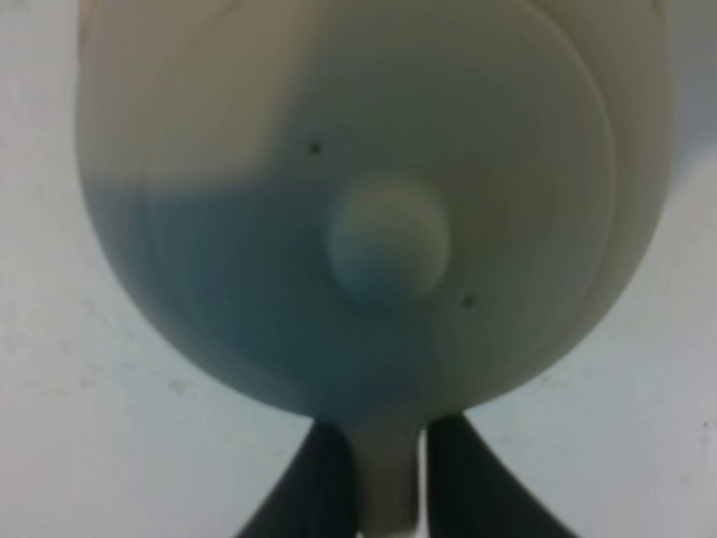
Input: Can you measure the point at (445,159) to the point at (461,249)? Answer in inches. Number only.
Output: 0.5
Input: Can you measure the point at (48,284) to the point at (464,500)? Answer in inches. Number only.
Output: 5.2
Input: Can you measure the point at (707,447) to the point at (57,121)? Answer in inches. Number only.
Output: 7.7
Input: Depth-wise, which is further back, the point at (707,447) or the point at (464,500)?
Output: point at (707,447)
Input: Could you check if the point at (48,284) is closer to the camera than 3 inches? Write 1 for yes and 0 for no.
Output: 0
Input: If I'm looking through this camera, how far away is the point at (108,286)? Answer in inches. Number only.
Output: 7.0
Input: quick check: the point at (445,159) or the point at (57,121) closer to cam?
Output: point at (445,159)
